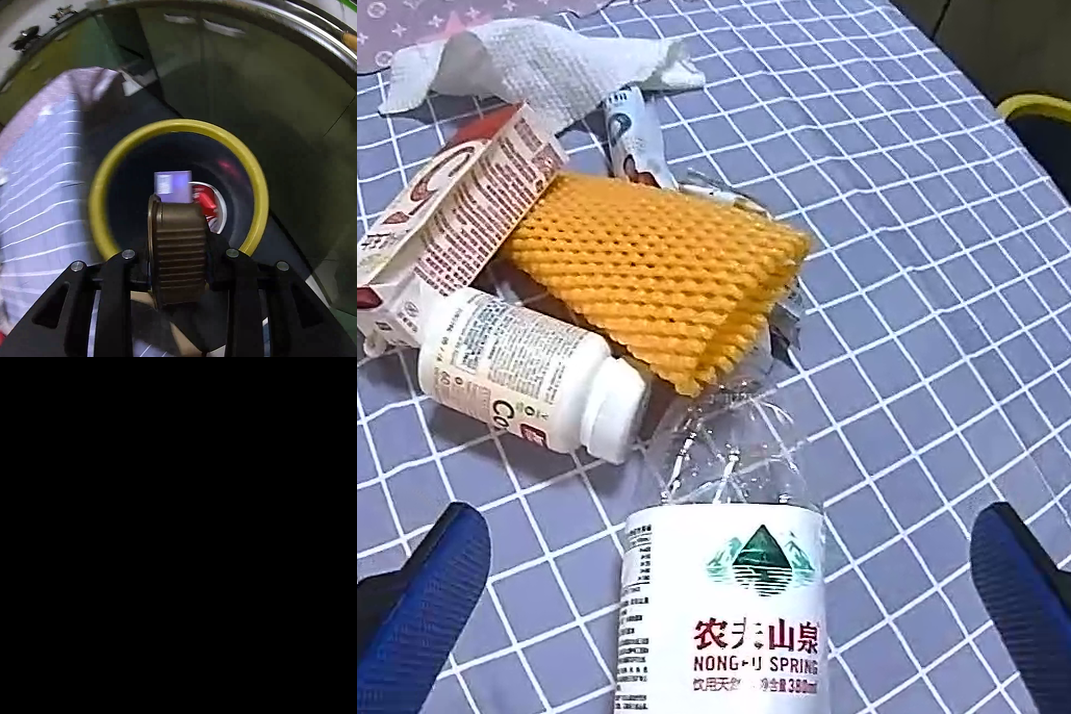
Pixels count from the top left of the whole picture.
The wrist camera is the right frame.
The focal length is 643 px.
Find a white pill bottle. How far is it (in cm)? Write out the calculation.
Pixel: (531, 376)
Edges: (510, 434), (554, 318)
Size in the image = sqrt((554 - 510)^2 + (434 - 318)^2) = 124 px
Real size ≈ 4.5 cm
Distance from the camera = focal length * real size / size in the image = 643 * 4.5 / 124 = 23.3 cm
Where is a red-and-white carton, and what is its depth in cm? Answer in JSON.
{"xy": [448, 214], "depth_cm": 23.3}
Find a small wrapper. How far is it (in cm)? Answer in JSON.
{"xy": [629, 133], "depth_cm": 30.2}
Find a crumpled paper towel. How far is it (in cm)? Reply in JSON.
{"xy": [548, 65], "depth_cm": 30.8}
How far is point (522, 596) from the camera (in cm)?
21.5
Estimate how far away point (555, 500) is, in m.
0.24
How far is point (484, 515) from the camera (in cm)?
22.8
